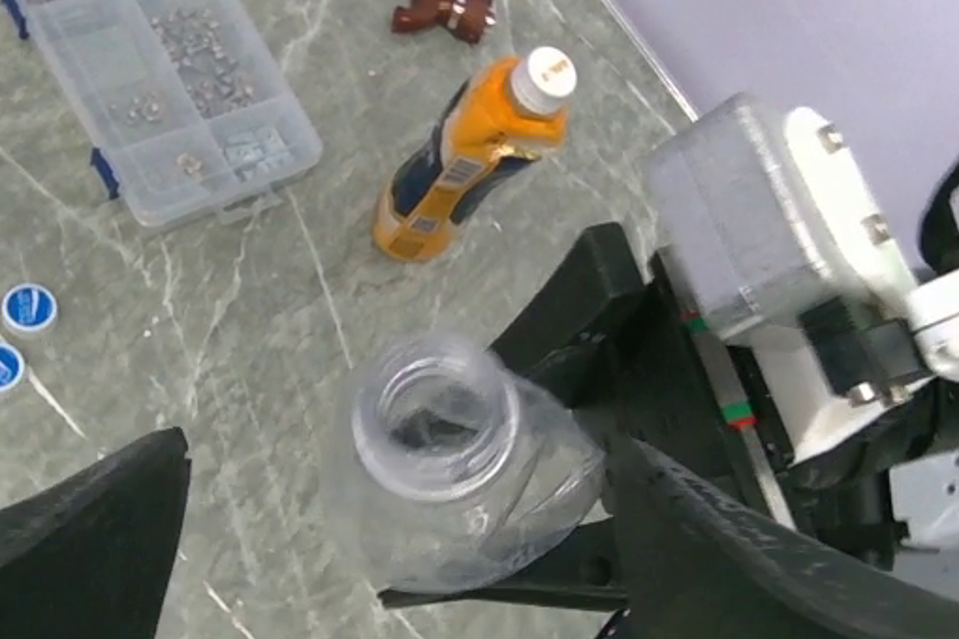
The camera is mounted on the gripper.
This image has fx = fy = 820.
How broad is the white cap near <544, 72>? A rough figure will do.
0.04 meters
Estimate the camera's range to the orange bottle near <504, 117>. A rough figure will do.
0.44 meters
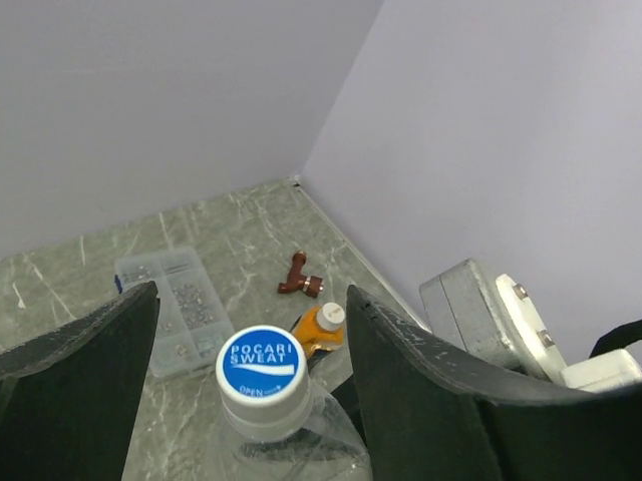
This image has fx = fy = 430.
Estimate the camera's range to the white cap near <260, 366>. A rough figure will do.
0.14 meters
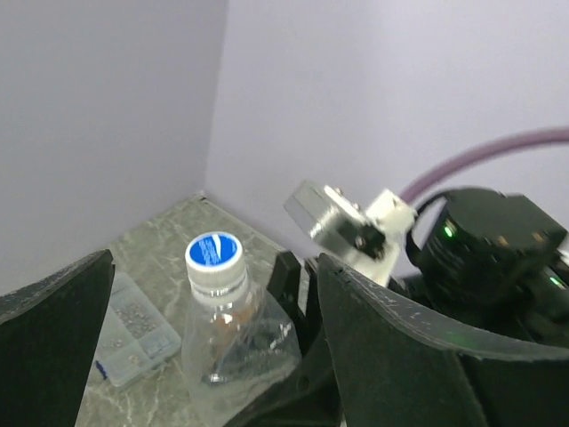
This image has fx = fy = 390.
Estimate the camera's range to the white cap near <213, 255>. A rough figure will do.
0.19 meters
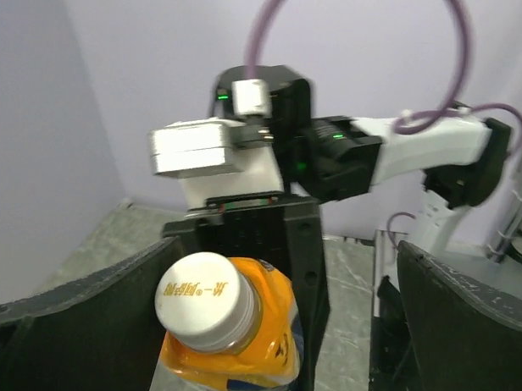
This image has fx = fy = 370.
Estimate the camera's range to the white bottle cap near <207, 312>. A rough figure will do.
0.12 meters
